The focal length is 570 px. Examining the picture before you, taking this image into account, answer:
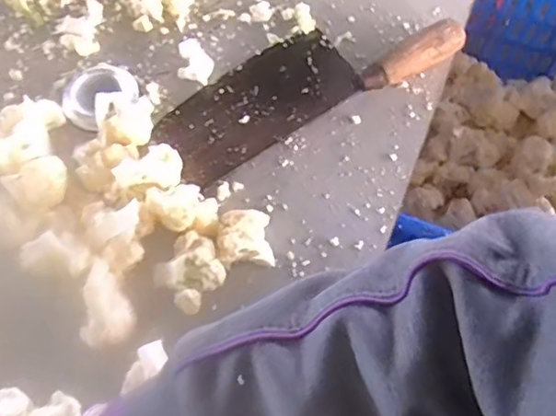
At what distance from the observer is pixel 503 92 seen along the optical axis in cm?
66.9

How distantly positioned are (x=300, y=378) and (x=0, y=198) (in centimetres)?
30.4

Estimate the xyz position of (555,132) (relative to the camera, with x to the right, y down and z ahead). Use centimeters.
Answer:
(29.9, -8.1, 61.5)

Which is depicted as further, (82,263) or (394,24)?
(394,24)

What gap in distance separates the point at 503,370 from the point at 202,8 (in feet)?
1.426

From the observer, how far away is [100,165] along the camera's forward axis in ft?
1.436

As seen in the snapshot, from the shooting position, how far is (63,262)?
0.397m

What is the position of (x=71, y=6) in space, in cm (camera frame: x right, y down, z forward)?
(-19.3, -18.8, 53.4)

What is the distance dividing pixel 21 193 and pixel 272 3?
0.919 ft

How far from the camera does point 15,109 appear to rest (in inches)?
17.56

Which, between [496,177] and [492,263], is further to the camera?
[496,177]

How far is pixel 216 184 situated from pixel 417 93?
188mm

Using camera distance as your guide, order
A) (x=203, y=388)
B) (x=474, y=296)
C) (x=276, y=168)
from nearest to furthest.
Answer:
(x=474, y=296) → (x=203, y=388) → (x=276, y=168)

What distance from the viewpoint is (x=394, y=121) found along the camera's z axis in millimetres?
475

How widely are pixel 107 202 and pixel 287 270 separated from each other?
5.75 inches

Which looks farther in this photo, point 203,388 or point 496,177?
point 496,177

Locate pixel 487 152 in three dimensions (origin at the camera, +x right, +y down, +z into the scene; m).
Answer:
(0.230, -0.061, 0.626)

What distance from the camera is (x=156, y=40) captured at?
51.8 centimetres

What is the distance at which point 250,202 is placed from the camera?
44.6 cm

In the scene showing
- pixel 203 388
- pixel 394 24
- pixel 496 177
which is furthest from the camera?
pixel 496 177

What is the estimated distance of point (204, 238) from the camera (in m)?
0.413

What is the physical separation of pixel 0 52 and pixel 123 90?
132 millimetres

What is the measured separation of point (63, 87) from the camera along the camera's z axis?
493mm
